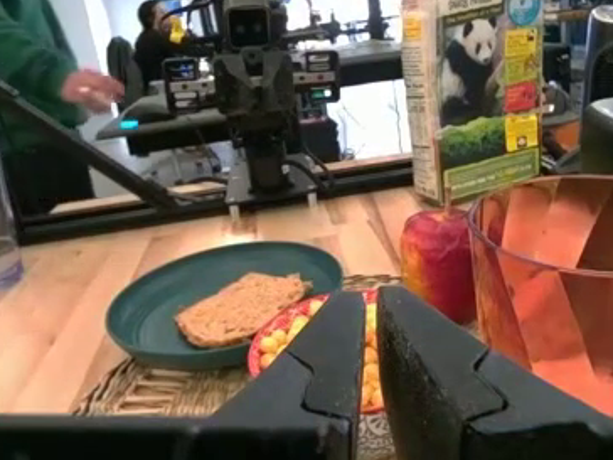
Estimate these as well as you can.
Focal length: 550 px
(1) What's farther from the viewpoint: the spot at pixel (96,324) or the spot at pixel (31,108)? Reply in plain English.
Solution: the spot at pixel (31,108)
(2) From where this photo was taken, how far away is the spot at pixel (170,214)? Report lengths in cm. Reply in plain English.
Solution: Estimated at 75.3 cm.
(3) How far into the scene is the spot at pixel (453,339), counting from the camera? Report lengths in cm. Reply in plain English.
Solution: I'd estimate 8.0 cm.
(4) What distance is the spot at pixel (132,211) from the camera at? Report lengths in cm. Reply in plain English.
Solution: 78.4 cm.
